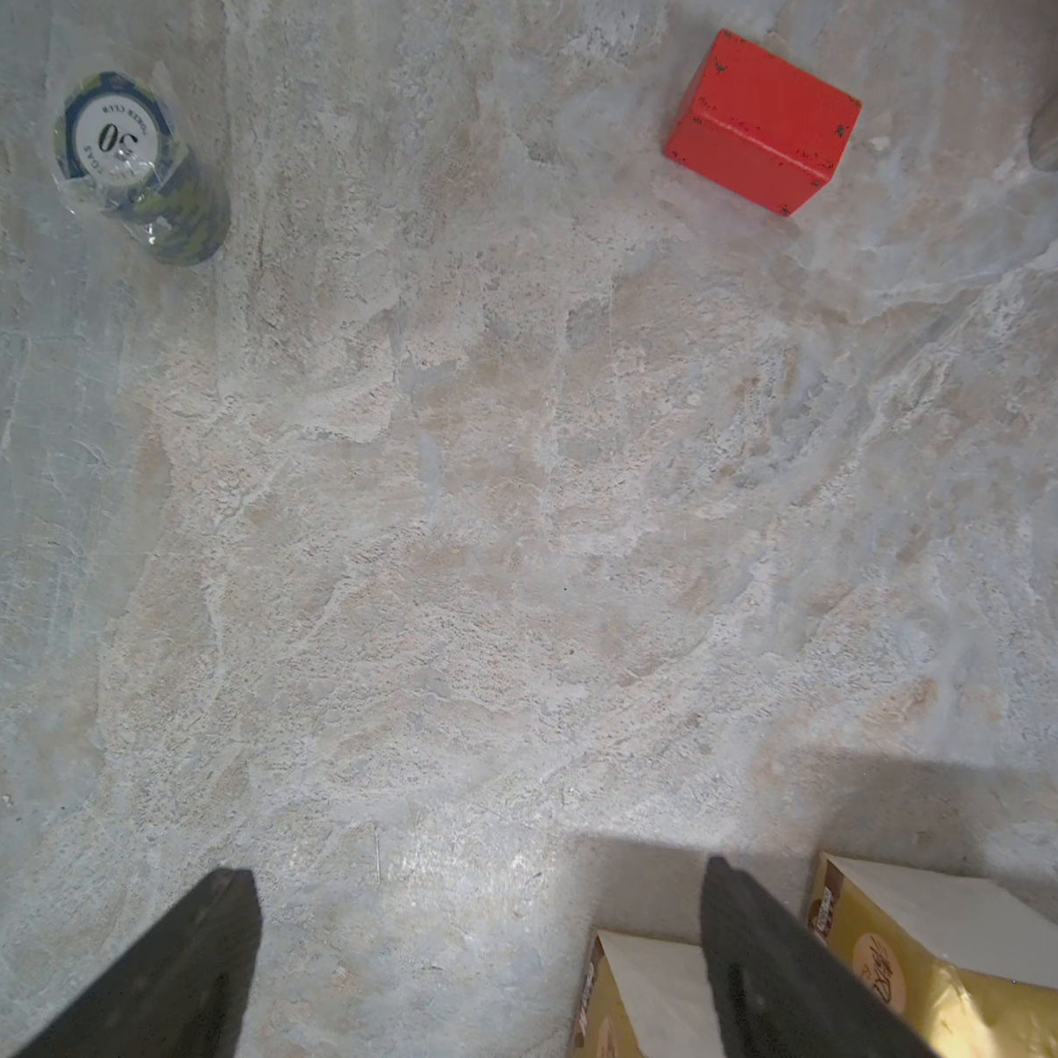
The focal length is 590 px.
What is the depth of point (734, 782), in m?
0.26
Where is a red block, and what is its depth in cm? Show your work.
Position in the image: (762, 134)
Edge pixels: (688, 89), (836, 165)
Size in the image = √((836 - 688)² + (165 - 89)²) = 166 px
True size ≈ 5.8 cm
Depth = focal length × true size / size in the image = 590 × 5.8 / 166 = 20.6 cm
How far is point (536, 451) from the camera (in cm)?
24.1
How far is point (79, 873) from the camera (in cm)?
24.6
